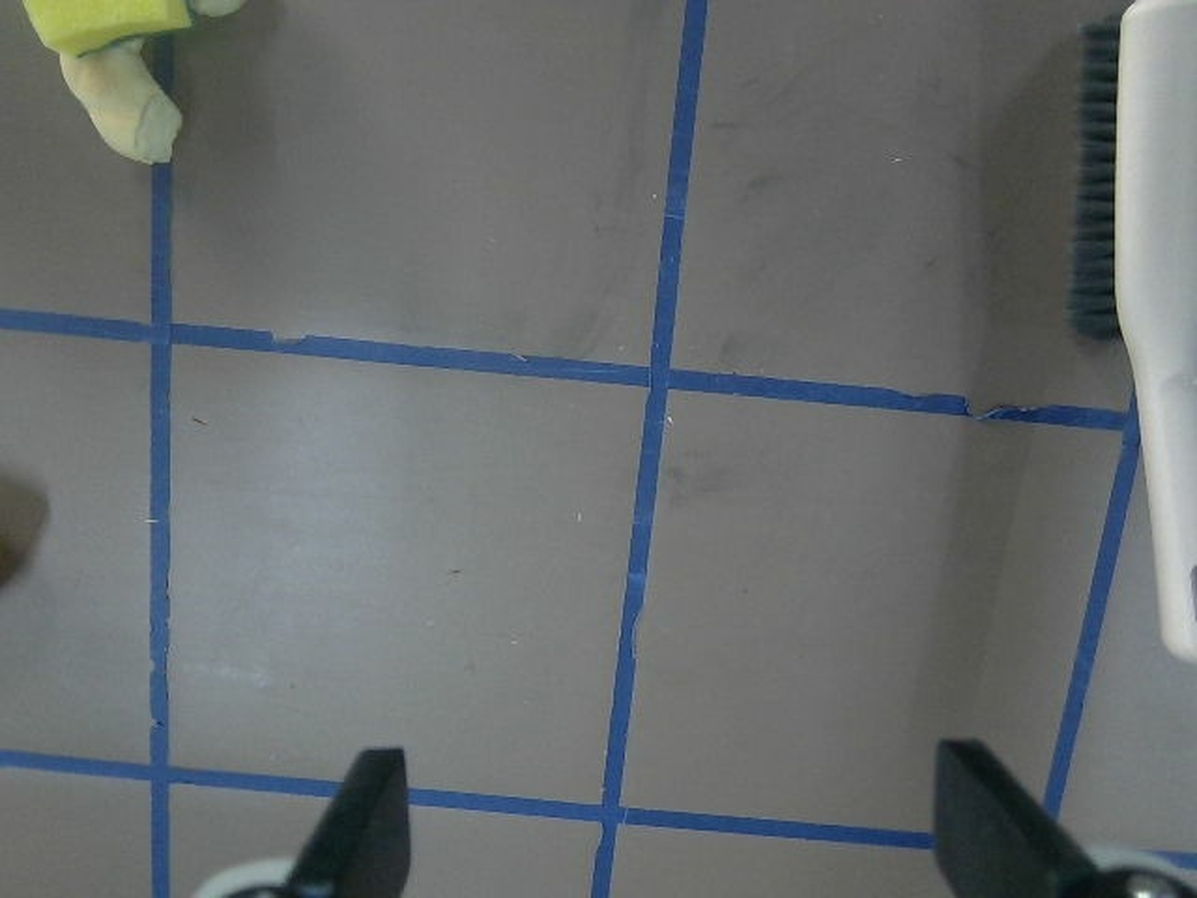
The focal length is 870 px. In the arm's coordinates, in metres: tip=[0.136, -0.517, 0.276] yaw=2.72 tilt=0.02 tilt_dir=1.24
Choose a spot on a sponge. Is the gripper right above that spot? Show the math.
Sponge: pixel (72, 27)
Spot straight below the gripper: (629, 497)
Offset right in the picture ~ -0.223 m
Offset up in the picture ~ 0.210 m
Picture right, in the arm's axes = (cos(yaw), sin(yaw)) = (cos(2.72), sin(2.72)) = (-0.912, 0.409)
Picture up, in the arm's axes = (-sin(yaw), cos(yaw)) = (-0.409, -0.912)
Move = offset right * picture right + offset up * picture up = -0.223 * (-0.912, 0.409) + 0.210 * (-0.409, -0.912) = (0.117, -0.283) m
New position = tip + move = (0.136, -0.517) + (0.117, -0.283) = (0.253, -0.800) m
Length of the move = sqrt(0.117**2 + (-0.283)**2) = 0.306 m
Lined up (within 0.02 m)? 0.306 >= 0.02, so no
